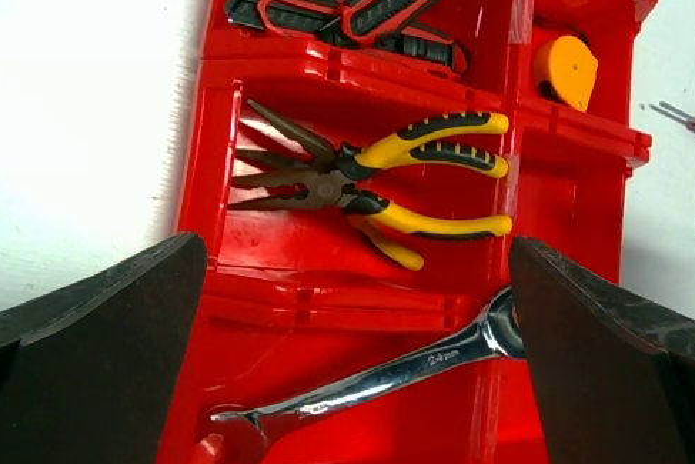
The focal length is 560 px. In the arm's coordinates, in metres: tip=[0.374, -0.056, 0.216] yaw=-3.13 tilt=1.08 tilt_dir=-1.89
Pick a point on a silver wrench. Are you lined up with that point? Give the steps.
Silver wrench: pixel (237, 437)
Spot straight below the gripper: (183, 245)
Offset right in the image ≈ 0.029 m
Offset up in the image ≈ -0.105 m
Image right, in the arm's axes = (cos(yaw), sin(yaw)) = (cos(-3.13), sin(-3.13)) = (-1.000, -0.012)
Image up, in the arm's axes = (-sin(yaw), cos(yaw)) = (0.012, -1.000)
Move = offset right * image right + offset up * image up = 0.029 * (-1.000, -0.012) + (-0.105) * (0.012, -1.000) = (-0.030, 0.105) m
New position = tip + move = (0.374, -0.056) + (-0.030, 0.105) = (0.344, 0.049) m
Length of the move = sqrt((-0.030)^2 + 0.105^2) = 0.109 m
Lined up (within 0.02 m)? 0.109 >= 0.02, so no
